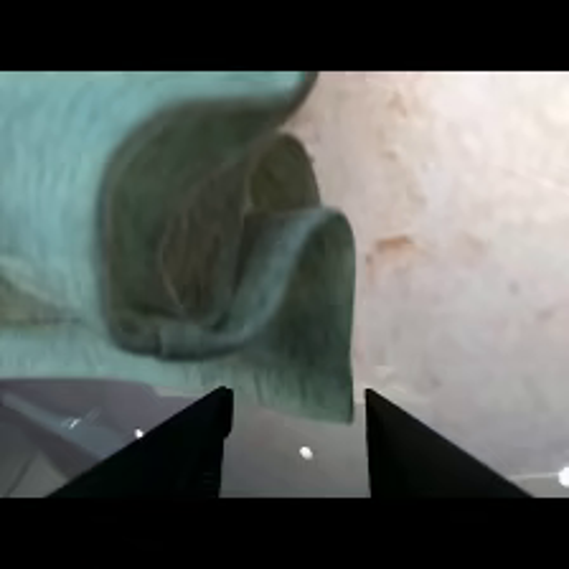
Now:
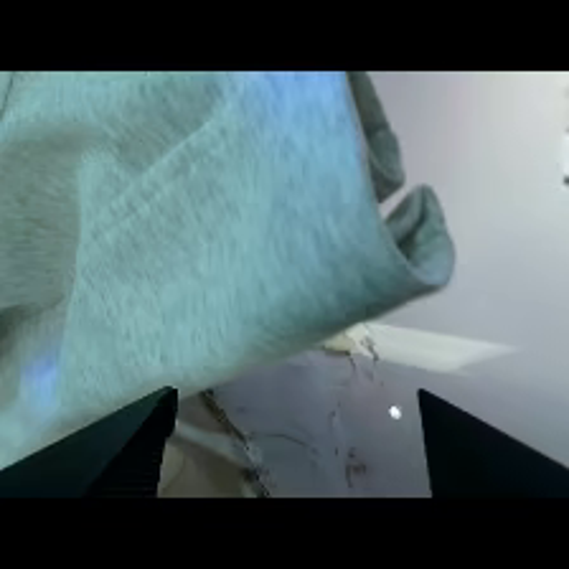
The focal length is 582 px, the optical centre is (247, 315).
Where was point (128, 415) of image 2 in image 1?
on the gripper
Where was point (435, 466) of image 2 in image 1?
on the gripper
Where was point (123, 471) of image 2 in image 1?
on the gripper
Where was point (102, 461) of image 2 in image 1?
on the gripper
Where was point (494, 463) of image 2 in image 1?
on the gripper
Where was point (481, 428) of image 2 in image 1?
on the gripper
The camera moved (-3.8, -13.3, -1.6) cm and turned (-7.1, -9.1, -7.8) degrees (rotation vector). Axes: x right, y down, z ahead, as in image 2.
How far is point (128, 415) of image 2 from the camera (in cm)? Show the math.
Match in image 1: it moves with the camera, so can't triangulate
Depth by eye ≈ 14.2 cm
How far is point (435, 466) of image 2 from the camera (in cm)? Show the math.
Match in image 1: it moves with the camera, so can't triangulate
Depth by eye ≈ 15.0 cm
